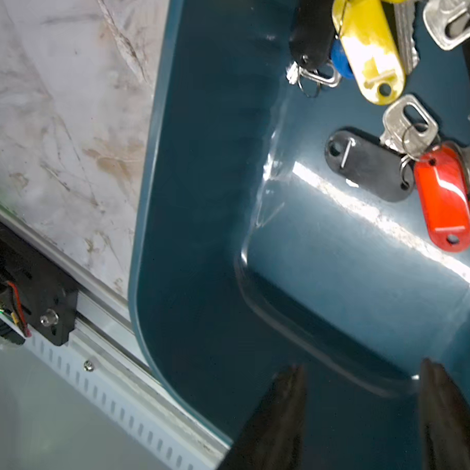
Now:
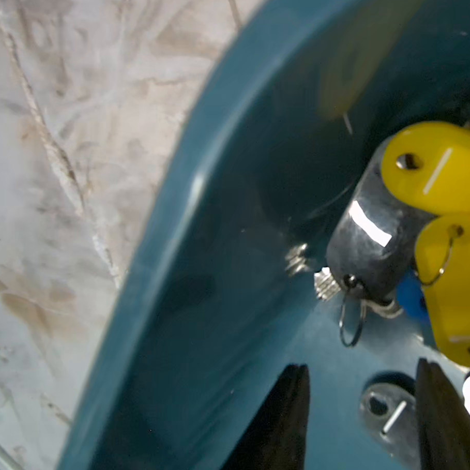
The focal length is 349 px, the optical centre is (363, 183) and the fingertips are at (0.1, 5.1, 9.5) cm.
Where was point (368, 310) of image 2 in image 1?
[320, 82]
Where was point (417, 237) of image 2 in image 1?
[332, 10]
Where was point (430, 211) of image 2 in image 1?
out of view
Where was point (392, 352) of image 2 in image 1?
[340, 113]
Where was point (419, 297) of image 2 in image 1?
[346, 62]
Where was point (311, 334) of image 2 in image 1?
[290, 118]
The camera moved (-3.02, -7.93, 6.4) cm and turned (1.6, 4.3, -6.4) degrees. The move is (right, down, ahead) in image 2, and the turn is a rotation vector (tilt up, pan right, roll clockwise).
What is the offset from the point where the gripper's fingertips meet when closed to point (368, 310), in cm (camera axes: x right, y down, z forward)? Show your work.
Match in image 1: (320, 82)
Lens distortion: small, but non-square pixels can throw off triangulation
Depth ≈ 10.8 cm
Right of the camera ≈ 0.2 cm
Down from the camera ≈ 3.7 cm
From the fingertips = (right, down, depth) − fingertips = (0.2, 3.7, 10.8) − (0.1, 5.1, 9.5) = (0.1, -1.4, 1.3) cm
Would closing now pinch that exact spot? no
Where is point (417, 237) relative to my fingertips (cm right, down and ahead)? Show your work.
Match in image 1: (332, 10)
Lens distortion: small, but non-square pixels can throw off triangulation
Depth ≈ 8.5 cm
Right of the camera = (x − centre x) × depth ÷ focal length = (417 − 363) × 8.5 ÷ 349 = 1.3 cm
Down from the camera = (y − centre y) × depth ÷ focal length = (237 − 183) × 8.5 ÷ 349 = 1.3 cm
From the fingertips = (right, down, depth) − fingertips = (1.3, 1.3, 8.5) − (0.1, 5.1, 9.5) = (1.2, -3.8, -1.0) cm
Would closing now pinch that exact spot? no
